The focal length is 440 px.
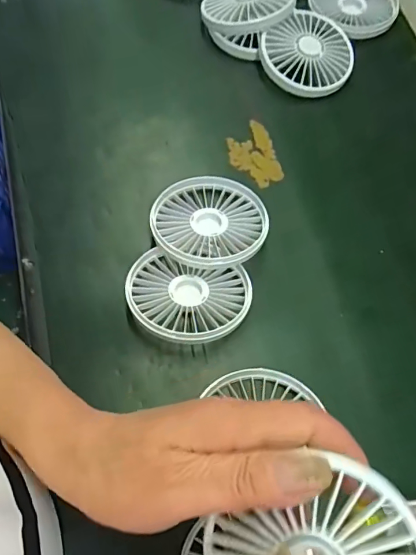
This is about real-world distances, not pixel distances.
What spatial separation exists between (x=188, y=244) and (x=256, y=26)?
0.764 ft

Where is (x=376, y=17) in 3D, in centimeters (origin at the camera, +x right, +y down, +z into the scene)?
(17.1, -26.3, 49.4)

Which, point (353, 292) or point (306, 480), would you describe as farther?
point (353, 292)

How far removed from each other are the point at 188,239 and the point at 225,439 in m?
0.198

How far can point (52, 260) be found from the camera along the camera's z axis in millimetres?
342

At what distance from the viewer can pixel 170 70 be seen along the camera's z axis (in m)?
0.435

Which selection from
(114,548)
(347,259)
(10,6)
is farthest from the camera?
(10,6)

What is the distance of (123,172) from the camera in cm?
38.5

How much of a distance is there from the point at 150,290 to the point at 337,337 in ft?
0.468

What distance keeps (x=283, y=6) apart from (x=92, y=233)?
0.281 meters

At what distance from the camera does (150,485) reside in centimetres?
16.1

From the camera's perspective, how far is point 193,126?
1.352ft

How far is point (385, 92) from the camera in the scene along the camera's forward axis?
0.460 metres

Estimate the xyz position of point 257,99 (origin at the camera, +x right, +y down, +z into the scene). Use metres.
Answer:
(0.046, -0.166, 0.442)

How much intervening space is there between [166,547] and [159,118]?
0.341m

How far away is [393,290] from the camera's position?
1.163ft

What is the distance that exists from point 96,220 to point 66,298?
0.231ft

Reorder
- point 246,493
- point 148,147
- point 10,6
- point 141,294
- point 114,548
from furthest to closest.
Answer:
1. point 10,6
2. point 148,147
3. point 141,294
4. point 114,548
5. point 246,493

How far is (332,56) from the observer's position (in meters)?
0.442

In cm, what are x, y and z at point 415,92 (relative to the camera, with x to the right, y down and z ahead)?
(19.8, -17.5, 45.9)

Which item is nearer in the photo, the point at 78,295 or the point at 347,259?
the point at 78,295

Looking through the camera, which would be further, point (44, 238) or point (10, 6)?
point (10, 6)

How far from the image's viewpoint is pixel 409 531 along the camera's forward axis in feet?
0.541
